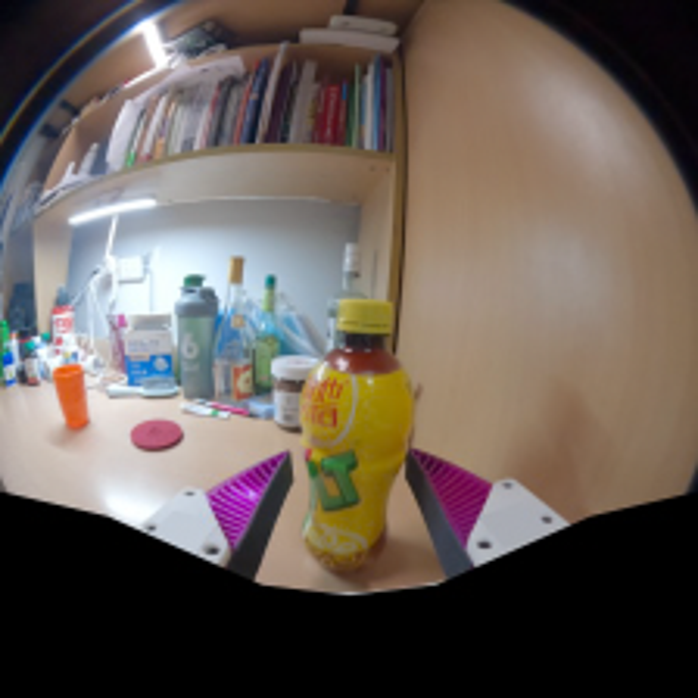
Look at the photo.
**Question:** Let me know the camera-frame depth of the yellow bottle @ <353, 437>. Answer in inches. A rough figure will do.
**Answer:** approximately 5 inches

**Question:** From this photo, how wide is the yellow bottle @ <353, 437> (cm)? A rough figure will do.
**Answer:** approximately 6 centimeters

